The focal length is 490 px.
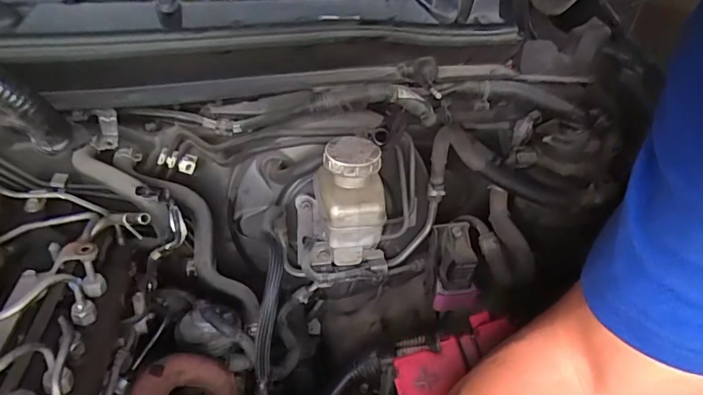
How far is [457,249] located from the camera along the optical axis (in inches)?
22.88

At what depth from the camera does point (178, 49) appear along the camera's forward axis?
461mm

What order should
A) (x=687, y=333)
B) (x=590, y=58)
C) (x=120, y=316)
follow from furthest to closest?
(x=590, y=58) → (x=120, y=316) → (x=687, y=333)

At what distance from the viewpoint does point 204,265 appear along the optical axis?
0.626 metres

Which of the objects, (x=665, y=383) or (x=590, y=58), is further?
(x=590, y=58)

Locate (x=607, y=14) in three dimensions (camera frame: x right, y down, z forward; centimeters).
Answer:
(31.6, -22.6, 61.0)

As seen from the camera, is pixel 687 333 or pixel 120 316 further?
pixel 120 316

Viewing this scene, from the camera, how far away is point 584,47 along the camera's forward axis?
1.975 feet

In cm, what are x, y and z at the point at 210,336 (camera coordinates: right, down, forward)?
(-16.1, 15.8, 56.4)

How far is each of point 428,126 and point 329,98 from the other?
162 mm

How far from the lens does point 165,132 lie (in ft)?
2.071

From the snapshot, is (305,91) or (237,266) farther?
(237,266)

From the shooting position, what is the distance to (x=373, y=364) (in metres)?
0.554

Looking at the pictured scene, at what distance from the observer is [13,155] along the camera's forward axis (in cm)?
60.5

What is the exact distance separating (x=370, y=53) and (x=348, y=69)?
1.36 inches

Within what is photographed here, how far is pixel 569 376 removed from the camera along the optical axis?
27.9 cm

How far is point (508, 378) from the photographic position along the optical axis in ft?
0.957

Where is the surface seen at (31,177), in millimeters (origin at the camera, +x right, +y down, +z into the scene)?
(-402, -25, 621)

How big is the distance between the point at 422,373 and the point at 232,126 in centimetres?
34.9

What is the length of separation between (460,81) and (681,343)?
423 mm

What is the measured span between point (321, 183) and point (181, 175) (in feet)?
0.817

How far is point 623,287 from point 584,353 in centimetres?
4.9

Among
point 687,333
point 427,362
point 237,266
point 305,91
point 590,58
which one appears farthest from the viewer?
point 237,266
